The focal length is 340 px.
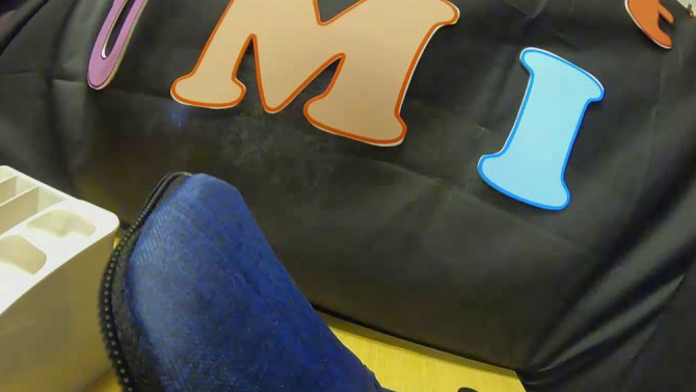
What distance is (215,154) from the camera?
0.50 meters

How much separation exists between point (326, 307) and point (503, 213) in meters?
0.35

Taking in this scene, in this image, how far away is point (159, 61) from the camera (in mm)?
465

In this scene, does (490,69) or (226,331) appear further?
(490,69)

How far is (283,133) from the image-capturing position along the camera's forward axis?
0.48m

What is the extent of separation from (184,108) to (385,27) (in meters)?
0.33

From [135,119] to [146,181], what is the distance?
0.13 m

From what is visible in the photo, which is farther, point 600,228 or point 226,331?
point 600,228

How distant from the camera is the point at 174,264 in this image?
0.07 m

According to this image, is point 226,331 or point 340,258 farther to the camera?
point 340,258

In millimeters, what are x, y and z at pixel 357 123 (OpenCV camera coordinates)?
(12, -119, 469)

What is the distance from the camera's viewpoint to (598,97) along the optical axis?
447 millimetres

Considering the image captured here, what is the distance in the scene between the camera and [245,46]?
446 millimetres

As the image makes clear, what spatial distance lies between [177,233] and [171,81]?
517mm

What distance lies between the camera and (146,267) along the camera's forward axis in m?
0.07

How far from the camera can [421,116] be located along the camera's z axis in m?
0.47

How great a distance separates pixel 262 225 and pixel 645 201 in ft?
2.32

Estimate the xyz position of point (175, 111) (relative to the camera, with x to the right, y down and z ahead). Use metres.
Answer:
(-0.283, -0.172, 0.484)

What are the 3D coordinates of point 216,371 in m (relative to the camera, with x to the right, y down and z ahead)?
(-0.031, 0.042, 0.061)

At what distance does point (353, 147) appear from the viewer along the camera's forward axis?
0.48 m

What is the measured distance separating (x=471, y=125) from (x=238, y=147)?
1.140 feet
